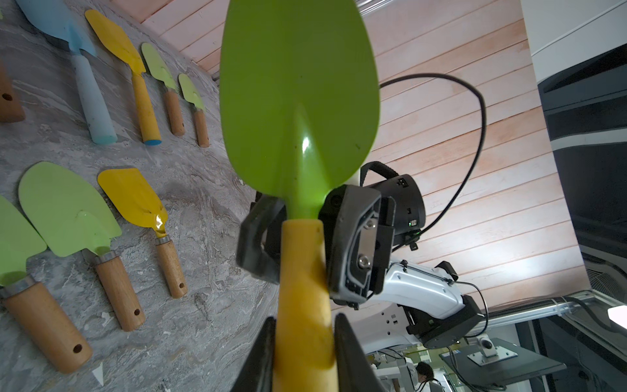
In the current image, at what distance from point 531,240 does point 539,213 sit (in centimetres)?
8.2

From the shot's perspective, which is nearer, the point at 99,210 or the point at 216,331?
the point at 99,210

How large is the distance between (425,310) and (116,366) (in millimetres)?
410

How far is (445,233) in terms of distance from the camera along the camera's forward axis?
718mm

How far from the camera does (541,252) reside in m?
0.68

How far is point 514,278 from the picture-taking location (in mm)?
703

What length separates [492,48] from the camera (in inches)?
24.49

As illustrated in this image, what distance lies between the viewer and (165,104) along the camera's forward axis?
429 mm

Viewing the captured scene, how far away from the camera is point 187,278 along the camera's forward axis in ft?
1.20

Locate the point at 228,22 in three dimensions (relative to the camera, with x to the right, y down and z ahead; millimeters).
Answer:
(-33, -70, 91)

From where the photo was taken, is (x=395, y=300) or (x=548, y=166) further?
(x=548, y=166)

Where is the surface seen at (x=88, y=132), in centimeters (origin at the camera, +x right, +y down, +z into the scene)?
(-28.0, -8.1, 28.0)

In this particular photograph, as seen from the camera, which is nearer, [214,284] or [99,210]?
[99,210]

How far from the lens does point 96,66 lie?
0.32m

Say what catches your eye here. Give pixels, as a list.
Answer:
- shovel (299, 152)

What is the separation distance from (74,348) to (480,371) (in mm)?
905

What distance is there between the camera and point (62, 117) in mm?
257

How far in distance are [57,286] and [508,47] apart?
102.4 centimetres
